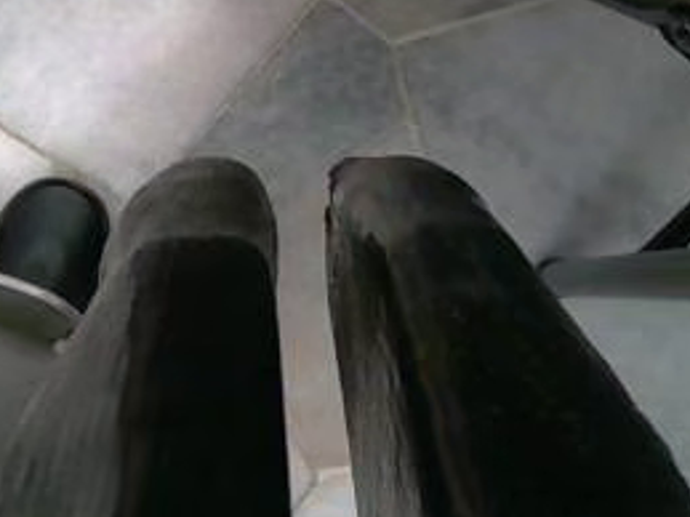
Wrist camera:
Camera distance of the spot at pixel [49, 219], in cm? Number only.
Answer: 61.3
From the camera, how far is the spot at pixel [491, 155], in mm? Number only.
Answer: 680
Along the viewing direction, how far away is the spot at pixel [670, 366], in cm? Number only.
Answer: 72.8
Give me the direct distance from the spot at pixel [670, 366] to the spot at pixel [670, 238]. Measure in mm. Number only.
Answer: 233
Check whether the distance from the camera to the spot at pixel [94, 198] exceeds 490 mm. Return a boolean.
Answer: true
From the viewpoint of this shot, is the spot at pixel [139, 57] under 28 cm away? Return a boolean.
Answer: false
